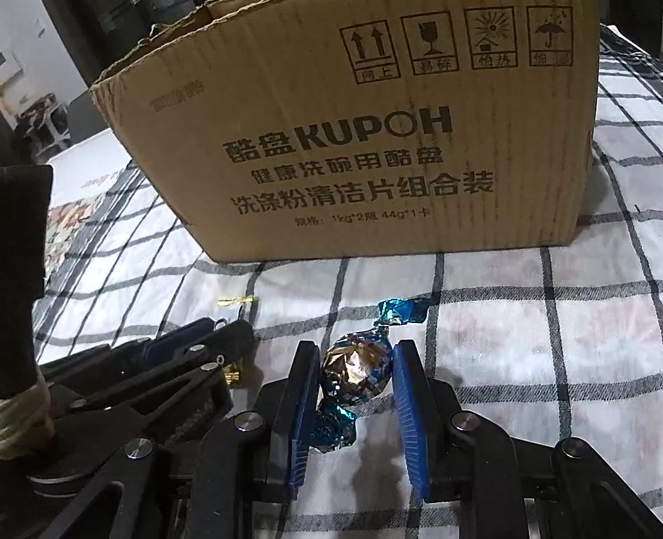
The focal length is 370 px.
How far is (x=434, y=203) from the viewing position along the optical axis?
0.169 metres

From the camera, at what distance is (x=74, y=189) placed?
54.5cm

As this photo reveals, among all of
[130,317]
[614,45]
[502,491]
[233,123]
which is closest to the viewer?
[502,491]

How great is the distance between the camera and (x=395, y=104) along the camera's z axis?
13.0 centimetres

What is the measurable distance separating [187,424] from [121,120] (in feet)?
0.488

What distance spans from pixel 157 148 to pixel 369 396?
0.157 m

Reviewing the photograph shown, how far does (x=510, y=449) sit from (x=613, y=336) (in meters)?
0.117

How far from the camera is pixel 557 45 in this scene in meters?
0.092

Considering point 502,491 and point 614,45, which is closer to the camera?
point 502,491

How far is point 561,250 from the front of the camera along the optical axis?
175 millimetres

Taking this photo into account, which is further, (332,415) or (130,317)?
(130,317)

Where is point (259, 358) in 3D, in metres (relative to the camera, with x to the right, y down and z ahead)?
(-0.040, 0.049, 0.198)

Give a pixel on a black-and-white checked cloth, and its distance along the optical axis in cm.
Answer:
(620,349), 13.1 cm

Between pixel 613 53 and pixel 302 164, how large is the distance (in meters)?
0.427

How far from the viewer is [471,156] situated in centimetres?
14.2

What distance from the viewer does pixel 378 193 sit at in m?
0.172

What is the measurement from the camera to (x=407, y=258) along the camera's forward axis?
208mm

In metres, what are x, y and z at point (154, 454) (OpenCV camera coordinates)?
(-0.040, 0.041, 0.068)
